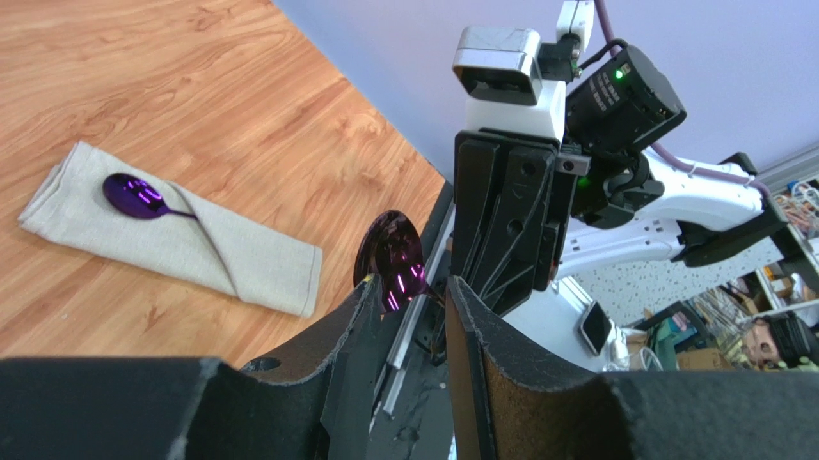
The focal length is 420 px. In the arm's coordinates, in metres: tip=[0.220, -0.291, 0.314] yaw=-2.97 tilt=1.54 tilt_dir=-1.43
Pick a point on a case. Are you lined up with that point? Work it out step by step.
Case: pixel (183, 245)
Going straight down, the gripper lands at: (178, 430)
Error right in the picture ≈ -0.052 m
Error up in the picture ≈ 0.151 m
Picture right, in the arm's axes = (cos(yaw), sin(yaw)) = (cos(-2.97), sin(-2.97)) = (-0.985, -0.171)
Picture up, in the arm's axes = (-sin(yaw), cos(yaw)) = (0.171, -0.985)
Move = error right * picture right + error up * picture up = -0.052 * (-0.985, -0.171) + 0.151 * (0.171, -0.985) = (0.077, -0.140) m
New position = tip + move = (0.220, -0.291) + (0.077, -0.140) = (0.297, -0.431) m
Distance to move = sqrt(0.077^2 + (-0.140)^2) = 0.160 m
Lined up (within 0.02 m)? 0.160 >= 0.02, so no
